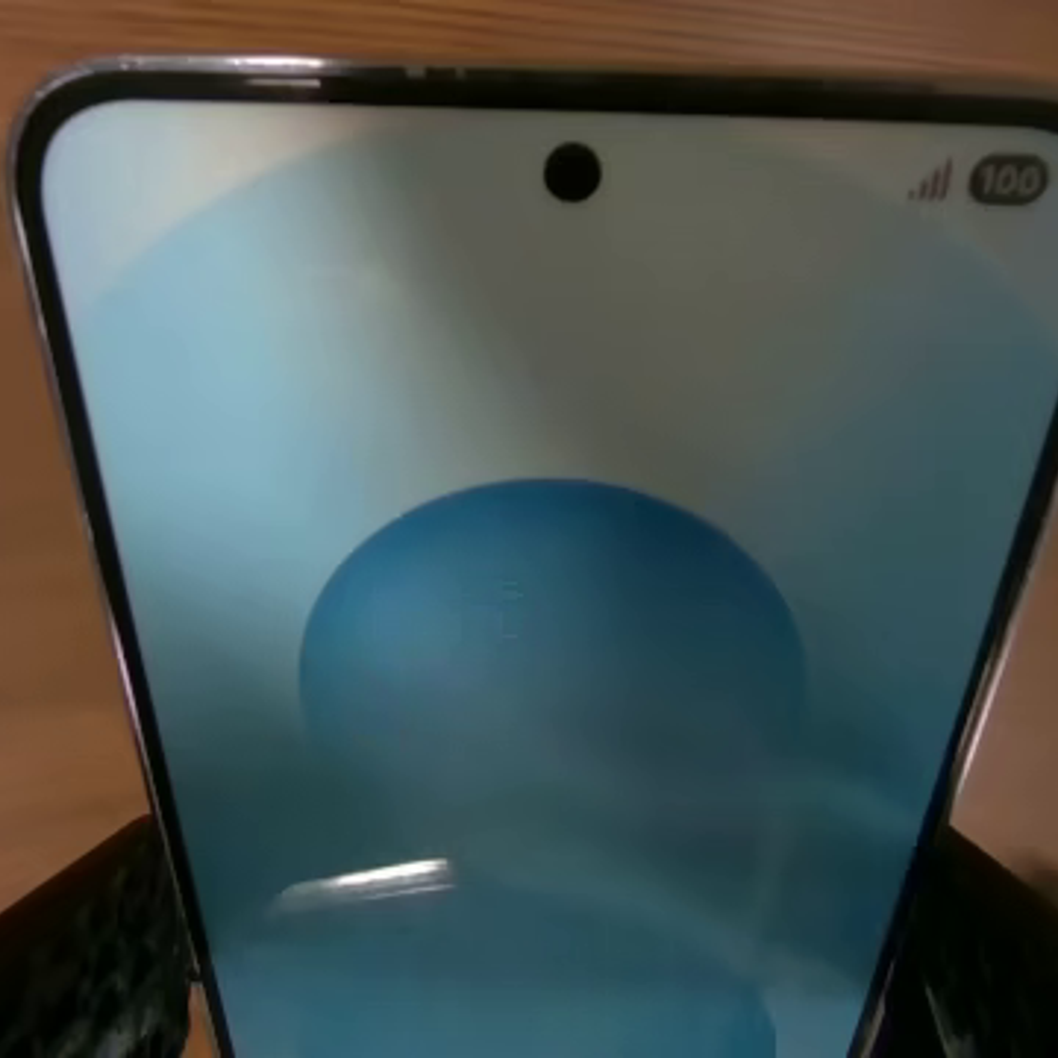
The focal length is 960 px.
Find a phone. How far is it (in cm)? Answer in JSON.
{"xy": [577, 365], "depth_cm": 6.6}
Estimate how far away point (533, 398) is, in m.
0.07
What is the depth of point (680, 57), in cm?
21.2
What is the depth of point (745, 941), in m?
0.09
